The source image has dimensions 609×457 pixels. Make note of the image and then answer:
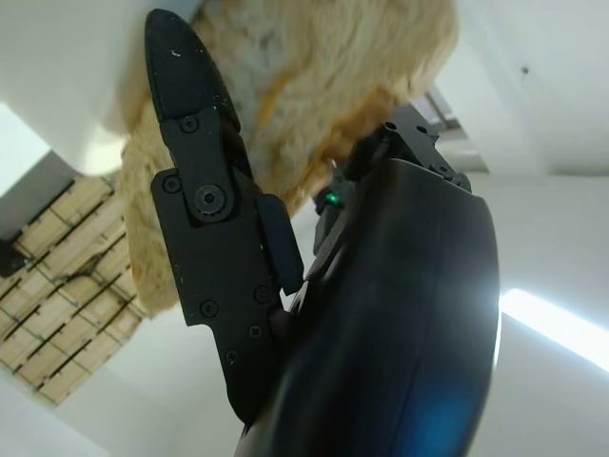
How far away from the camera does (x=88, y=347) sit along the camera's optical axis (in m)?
2.637

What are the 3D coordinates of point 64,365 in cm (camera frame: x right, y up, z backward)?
(-217.4, -131.0, -264.1)

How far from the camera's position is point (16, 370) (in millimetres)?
2663

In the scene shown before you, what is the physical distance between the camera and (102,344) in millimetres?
2639

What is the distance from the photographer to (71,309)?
260.2cm

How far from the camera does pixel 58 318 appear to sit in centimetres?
260.8

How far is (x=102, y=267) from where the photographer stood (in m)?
2.707

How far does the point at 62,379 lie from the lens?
8.665ft

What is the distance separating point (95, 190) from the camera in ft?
8.494

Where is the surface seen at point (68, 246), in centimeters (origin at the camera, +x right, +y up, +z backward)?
(-209.4, -19.3, -261.1)

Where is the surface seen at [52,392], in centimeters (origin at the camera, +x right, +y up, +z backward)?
(-230.8, -158.7, -264.8)

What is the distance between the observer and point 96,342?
2636 millimetres

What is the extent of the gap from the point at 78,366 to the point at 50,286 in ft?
2.588
